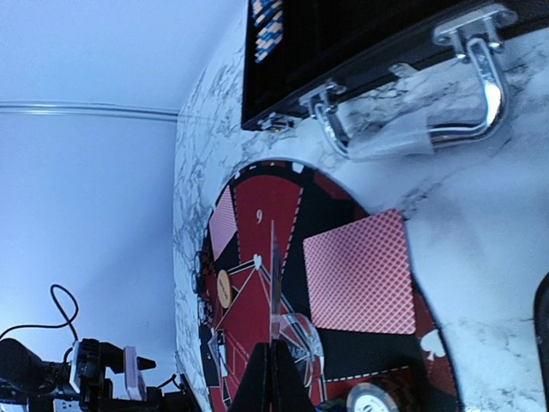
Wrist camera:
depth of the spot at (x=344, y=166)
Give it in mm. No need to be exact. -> ~178 mm.
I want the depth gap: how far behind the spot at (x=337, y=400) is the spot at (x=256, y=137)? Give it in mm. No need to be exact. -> ~139 mm.
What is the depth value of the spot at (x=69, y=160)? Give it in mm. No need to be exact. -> ~704 mm.
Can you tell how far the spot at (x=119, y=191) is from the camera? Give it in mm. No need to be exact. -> ~759 mm.
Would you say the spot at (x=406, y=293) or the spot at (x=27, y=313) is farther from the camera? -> The spot at (x=27, y=313).
